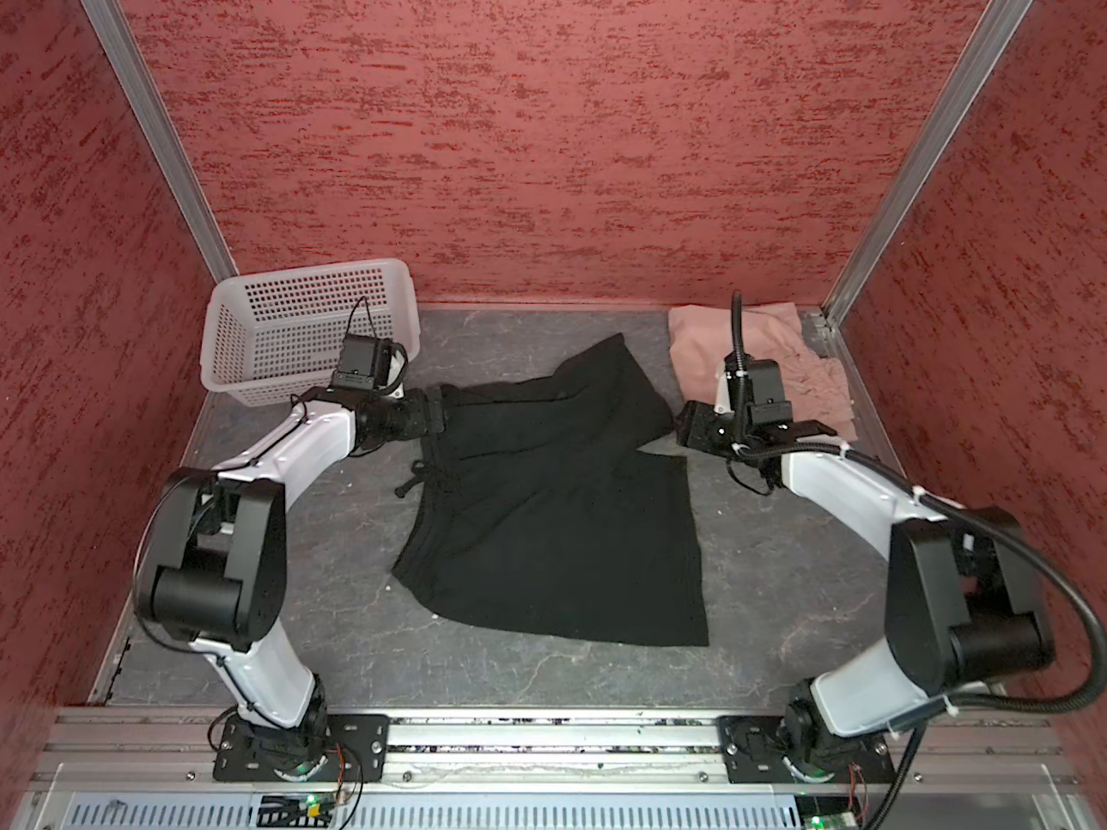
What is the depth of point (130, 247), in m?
0.920
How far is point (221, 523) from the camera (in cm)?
52.2
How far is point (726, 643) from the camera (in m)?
0.841
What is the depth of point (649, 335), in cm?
120.1
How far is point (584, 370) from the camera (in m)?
1.114
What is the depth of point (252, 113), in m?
0.959
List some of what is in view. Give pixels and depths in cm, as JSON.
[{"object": "black shorts", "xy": [550, 500], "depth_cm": 94.5}, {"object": "white plastic basket", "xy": [270, 334], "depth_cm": 118.4}]
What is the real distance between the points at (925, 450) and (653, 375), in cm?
44.9
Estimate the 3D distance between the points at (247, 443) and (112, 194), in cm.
42.2
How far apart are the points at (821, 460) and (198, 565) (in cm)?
56.9
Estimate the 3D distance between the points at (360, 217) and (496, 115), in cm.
31.9
